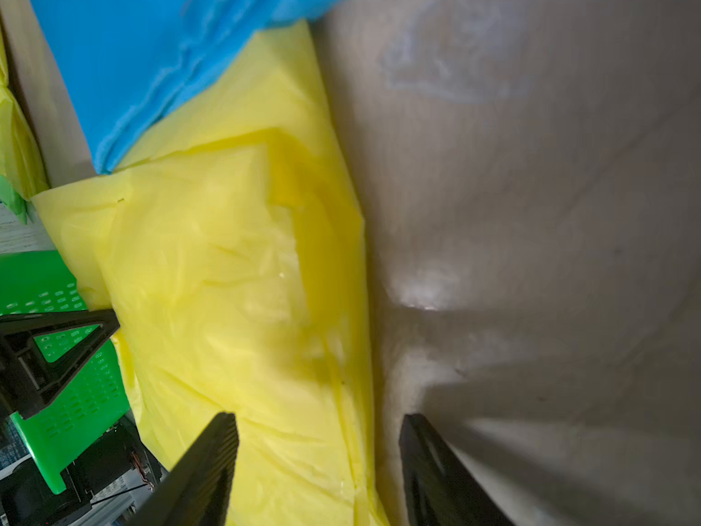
Prompt: So how far away from us is the spot at (491, 455) in this picture?
(A) 9.4 centimeters (B) 18.8 centimeters
Response: A

Prompt: camera to the spot at (113, 233) distance pls
(A) 16.4 centimeters (B) 7.5 centimeters (C) 3.4 centimeters (D) 36.0 centimeters
Response: A

Prompt: Along the viewing direction, how far away is the spot at (253, 124)?
(A) 4.9 centimeters (B) 7.8 centimeters (C) 12.3 centimeters (D) 3.1 centimeters
Response: B

